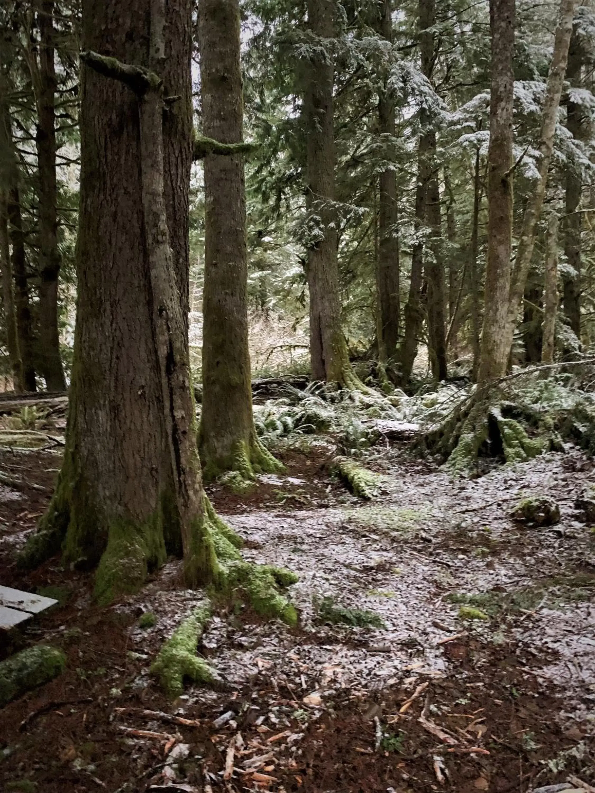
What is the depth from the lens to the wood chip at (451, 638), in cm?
313.7
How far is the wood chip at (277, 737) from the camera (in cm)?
241.4
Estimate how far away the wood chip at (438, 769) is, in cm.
224.8
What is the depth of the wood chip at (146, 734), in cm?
235.2
